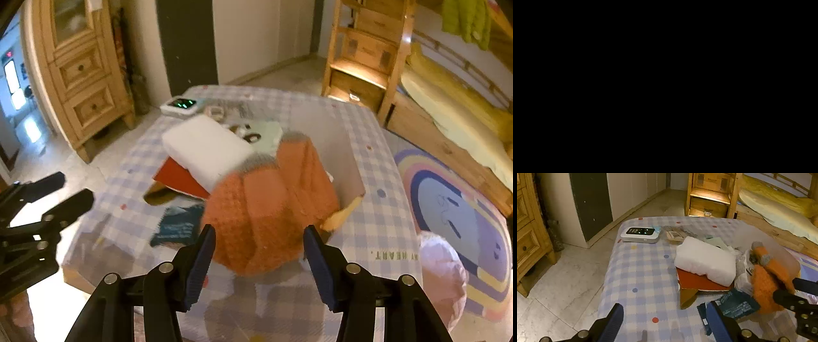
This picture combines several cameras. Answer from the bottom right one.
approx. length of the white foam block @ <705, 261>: 4 inches
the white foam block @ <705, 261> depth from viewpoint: 9 inches
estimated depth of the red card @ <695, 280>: 9 inches
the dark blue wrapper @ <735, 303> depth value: 7 inches
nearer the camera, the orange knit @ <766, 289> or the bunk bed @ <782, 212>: the orange knit
